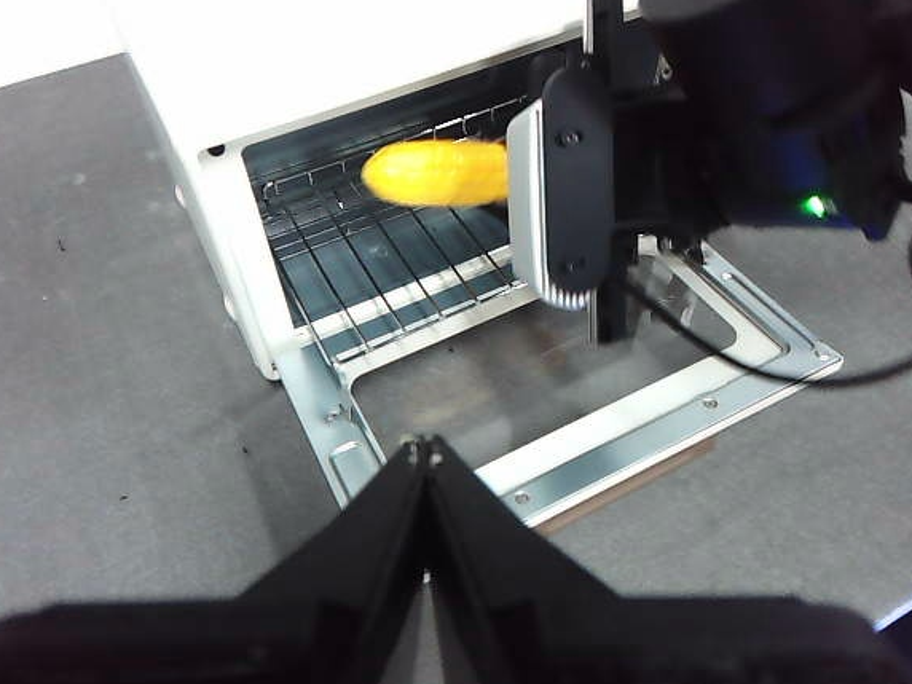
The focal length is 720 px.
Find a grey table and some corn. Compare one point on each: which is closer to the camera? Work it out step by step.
Grey table: at (45, 330), depth ≈ 51.2 cm
Corn: at (439, 172), depth ≈ 33.0 cm
Depths: 33.0 < 51.2
Answer: corn
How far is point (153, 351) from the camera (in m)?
0.494
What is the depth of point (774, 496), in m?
0.400
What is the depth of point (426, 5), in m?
0.359
